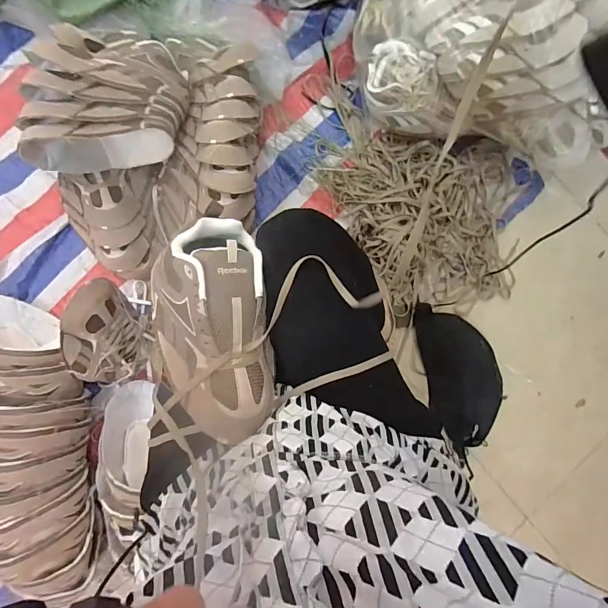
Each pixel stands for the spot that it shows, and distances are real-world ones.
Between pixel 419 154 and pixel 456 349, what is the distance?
44.4 centimetres

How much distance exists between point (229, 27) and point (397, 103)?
0.38 metres

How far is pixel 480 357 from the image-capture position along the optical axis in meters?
0.80

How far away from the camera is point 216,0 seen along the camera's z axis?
771mm

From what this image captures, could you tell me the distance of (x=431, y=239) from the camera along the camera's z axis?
0.83 metres

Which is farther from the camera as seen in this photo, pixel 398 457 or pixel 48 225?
pixel 48 225

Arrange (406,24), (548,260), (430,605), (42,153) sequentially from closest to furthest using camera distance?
(430,605)
(42,153)
(406,24)
(548,260)

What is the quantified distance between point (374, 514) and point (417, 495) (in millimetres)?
32

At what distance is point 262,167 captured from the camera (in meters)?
0.83

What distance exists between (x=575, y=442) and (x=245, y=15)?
3.861 ft

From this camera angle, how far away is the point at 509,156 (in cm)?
87.1

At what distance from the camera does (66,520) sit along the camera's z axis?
24.27 inches

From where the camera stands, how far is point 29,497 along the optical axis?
581 mm

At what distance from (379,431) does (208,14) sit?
0.87m

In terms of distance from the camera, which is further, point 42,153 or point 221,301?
point 42,153

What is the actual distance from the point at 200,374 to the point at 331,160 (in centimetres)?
62.3

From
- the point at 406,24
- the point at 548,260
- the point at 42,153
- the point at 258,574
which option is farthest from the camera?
the point at 548,260

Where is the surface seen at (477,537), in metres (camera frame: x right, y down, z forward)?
(0.097, 0.130, 0.204)

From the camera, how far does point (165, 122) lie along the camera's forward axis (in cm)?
62.3

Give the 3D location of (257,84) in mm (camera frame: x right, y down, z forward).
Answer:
(-100, -473, 787)

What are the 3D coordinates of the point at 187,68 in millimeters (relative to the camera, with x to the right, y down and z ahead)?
(-224, -452, 701)

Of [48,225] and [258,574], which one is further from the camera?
[48,225]

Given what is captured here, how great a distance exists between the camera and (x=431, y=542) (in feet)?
0.69
